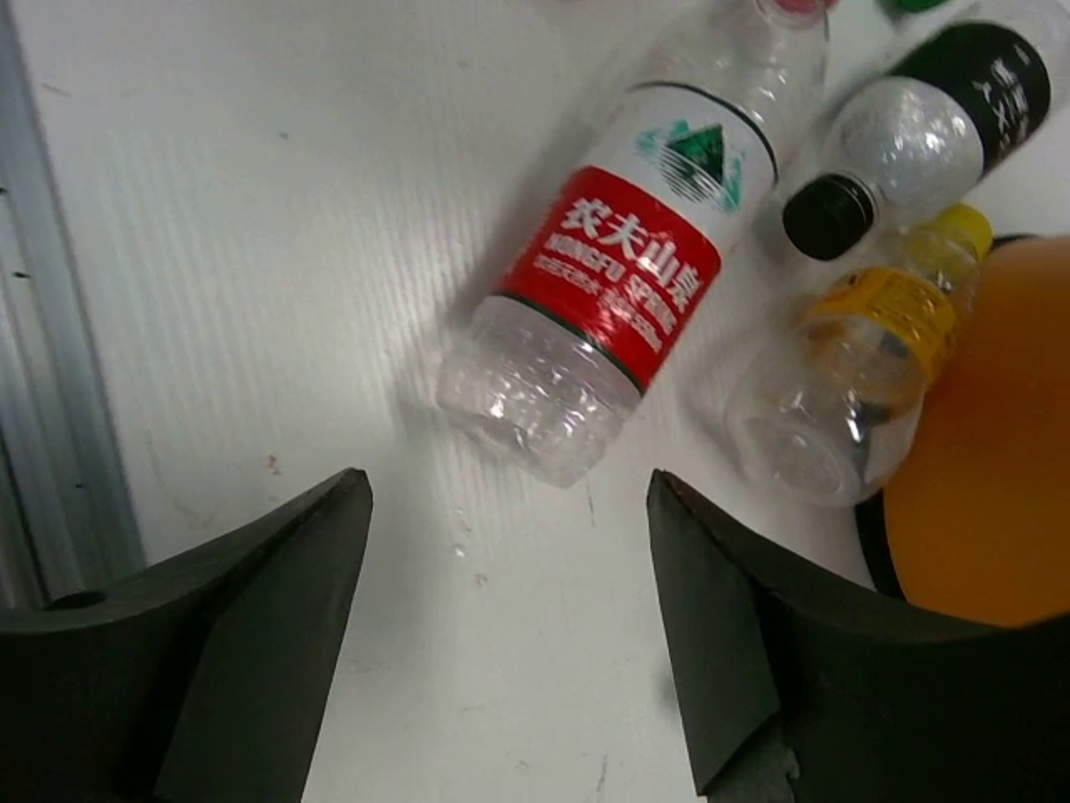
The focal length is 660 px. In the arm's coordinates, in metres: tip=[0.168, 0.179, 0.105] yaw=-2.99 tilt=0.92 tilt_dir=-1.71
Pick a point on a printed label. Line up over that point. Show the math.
Printed label: pixel (622, 260)
Spot straight below the gripper: (426, 451)
Offset right in the image ~ 0.046 m
Offset up in the image ~ 0.060 m
Image right, in the arm's axes = (cos(yaw), sin(yaw)) = (cos(-2.99), sin(-2.99)) = (-0.989, -0.151)
Image up, in the arm's axes = (-sin(yaw), cos(yaw)) = (0.151, -0.989)
Move = offset right * image right + offset up * image up = 0.046 * (-0.989, -0.151) + 0.060 * (0.151, -0.989) = (-0.036, -0.066) m
Target = tip + move = (0.168, 0.179) + (-0.036, -0.066) = (0.132, 0.113) m
Length of the move = sqrt((-0.036)**2 + (-0.066)**2) = 0.075 m
Already lined up (within 0.02 m)? 0.075 >= 0.02, so no
